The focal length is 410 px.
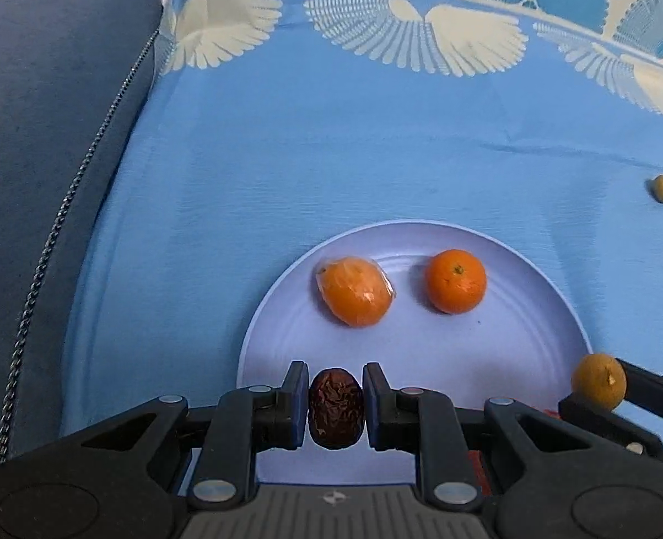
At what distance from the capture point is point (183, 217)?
0.270 meters

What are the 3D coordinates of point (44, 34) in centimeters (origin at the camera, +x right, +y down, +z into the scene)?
(-20.4, -16.6, 20.0)

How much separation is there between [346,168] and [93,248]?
0.191m

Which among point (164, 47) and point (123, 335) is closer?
point (123, 335)

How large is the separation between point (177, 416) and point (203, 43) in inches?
17.04

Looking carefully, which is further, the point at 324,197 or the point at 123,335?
the point at 324,197

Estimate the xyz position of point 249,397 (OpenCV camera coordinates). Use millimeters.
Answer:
(-20, 31, 97)

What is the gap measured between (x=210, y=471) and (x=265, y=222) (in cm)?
22.0

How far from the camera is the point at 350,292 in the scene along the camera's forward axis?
21.5 cm

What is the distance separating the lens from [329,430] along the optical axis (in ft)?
0.395

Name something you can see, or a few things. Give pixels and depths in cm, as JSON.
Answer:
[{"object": "pale blue plate", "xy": [532, 340], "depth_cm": 22.4}, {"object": "bare mandarin", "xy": [456, 280], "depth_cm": 22.0}, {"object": "round tan fruit", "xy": [599, 381], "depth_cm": 14.2}, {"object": "small green fruit", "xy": [662, 188], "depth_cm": 29.0}, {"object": "wrapped orange fruit", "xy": [356, 291], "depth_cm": 21.4}, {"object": "dark red date", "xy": [336, 409], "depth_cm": 12.2}]

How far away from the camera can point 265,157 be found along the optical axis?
0.304 metres

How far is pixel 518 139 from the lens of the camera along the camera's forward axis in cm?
32.3

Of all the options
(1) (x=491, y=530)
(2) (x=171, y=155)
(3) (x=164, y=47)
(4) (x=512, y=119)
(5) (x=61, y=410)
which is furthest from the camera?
(3) (x=164, y=47)

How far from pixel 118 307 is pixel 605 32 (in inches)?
26.79

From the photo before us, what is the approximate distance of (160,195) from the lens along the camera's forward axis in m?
0.276

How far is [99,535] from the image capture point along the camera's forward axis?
0.144ft

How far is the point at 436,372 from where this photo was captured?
0.218m
